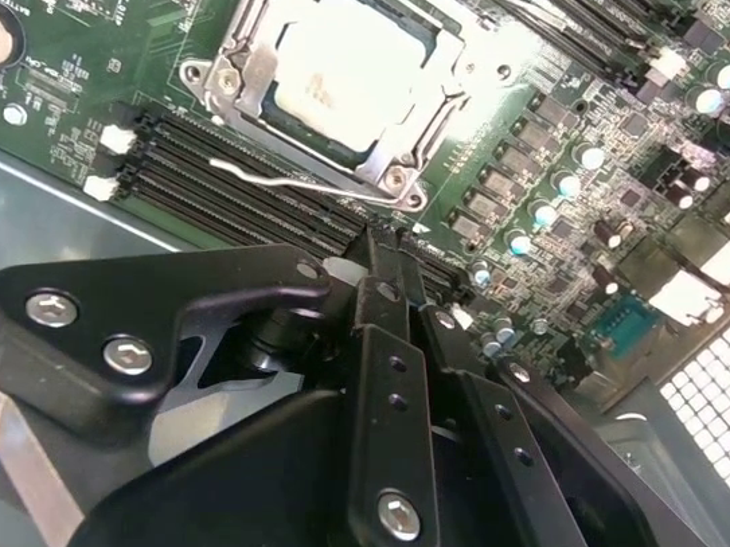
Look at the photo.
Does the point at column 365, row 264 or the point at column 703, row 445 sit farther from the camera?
the point at column 703, row 445
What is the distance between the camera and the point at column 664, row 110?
7.8 in
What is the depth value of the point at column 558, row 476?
3.9 in
